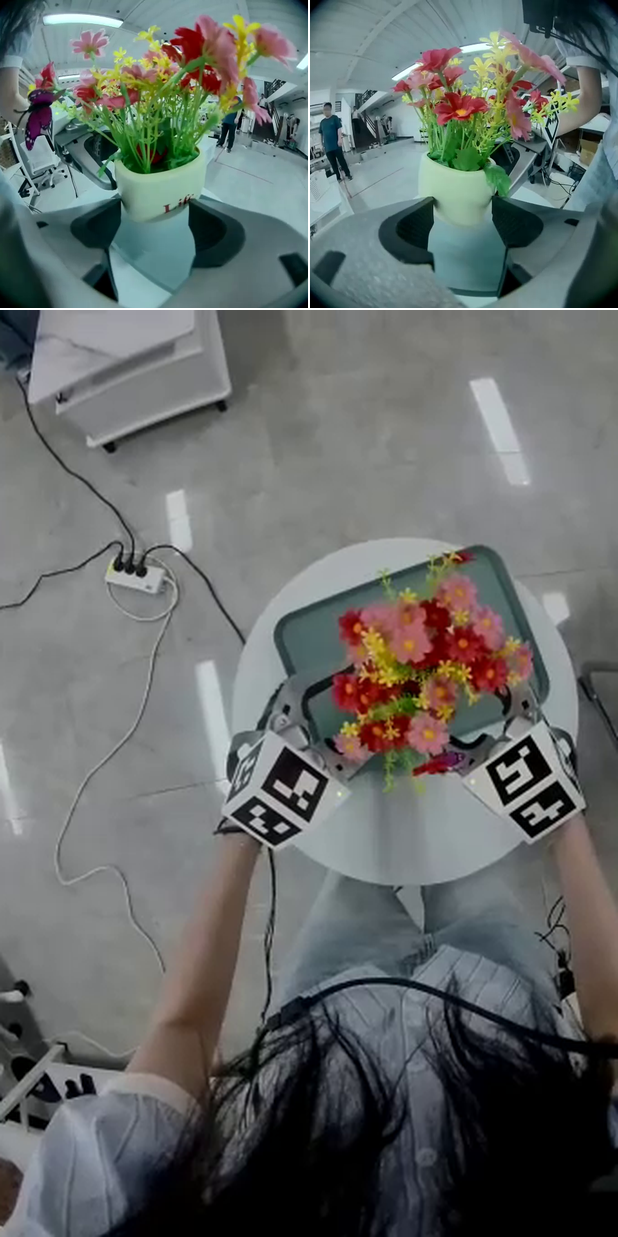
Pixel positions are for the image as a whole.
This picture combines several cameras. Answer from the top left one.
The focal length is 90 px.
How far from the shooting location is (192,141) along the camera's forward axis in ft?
0.269

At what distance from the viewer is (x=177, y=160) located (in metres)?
0.083

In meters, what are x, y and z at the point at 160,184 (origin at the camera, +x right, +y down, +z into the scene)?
(0.005, 0.023, 0.068)

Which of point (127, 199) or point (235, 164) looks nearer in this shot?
point (127, 199)

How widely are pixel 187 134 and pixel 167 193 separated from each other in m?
0.054

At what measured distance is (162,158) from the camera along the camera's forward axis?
8.7 centimetres

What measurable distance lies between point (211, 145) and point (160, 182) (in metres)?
1.642

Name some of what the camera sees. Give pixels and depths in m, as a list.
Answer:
- pot (159, 188): 0.069 m

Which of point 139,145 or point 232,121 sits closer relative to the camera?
point 139,145

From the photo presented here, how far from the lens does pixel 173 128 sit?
7.6cm

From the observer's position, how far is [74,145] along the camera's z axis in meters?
0.109

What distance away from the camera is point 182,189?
75 millimetres

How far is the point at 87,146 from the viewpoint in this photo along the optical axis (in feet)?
0.387

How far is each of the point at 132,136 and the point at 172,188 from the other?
0.179 feet

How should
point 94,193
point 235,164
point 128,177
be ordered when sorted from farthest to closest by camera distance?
1. point 235,164
2. point 94,193
3. point 128,177

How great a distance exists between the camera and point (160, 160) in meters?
0.087

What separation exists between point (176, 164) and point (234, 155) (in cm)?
268.5

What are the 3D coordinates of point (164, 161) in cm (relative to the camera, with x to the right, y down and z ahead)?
(0.9, 0.7, 8.7)
